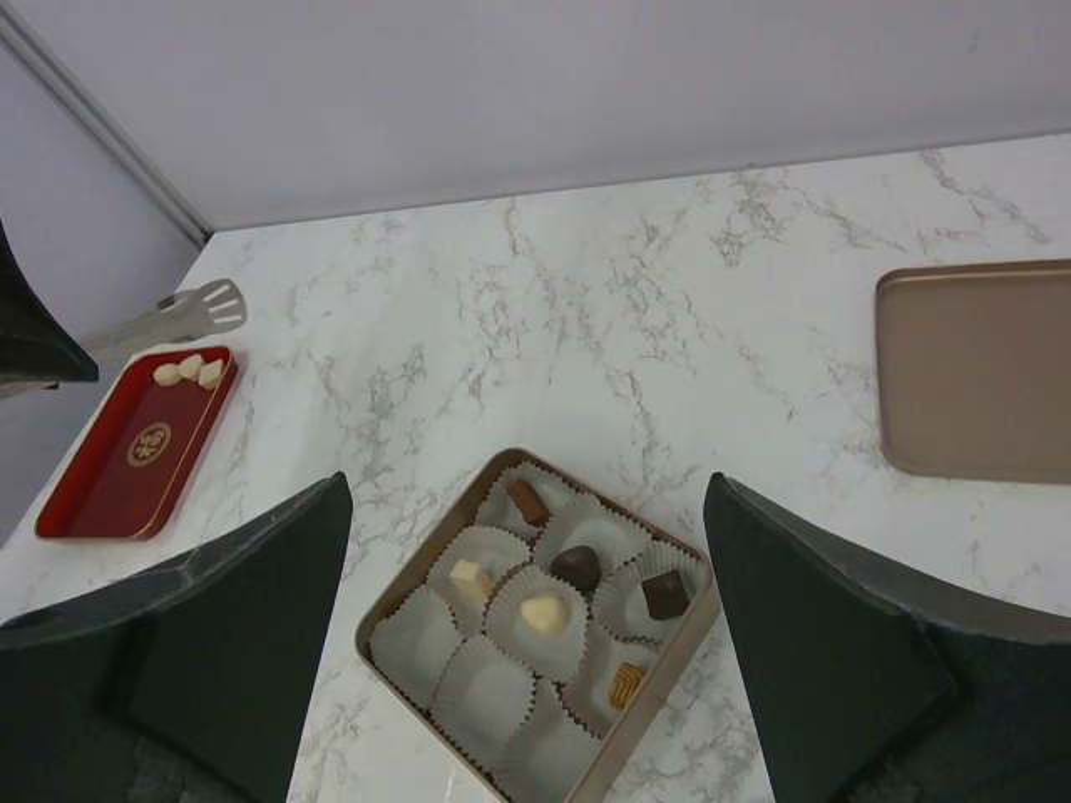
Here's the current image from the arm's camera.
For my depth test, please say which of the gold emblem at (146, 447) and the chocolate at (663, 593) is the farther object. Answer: the gold emblem
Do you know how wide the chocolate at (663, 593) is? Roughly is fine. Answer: 3 centimeters
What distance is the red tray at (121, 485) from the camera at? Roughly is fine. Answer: 69 centimeters
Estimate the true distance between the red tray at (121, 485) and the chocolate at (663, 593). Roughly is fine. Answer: 59 centimeters
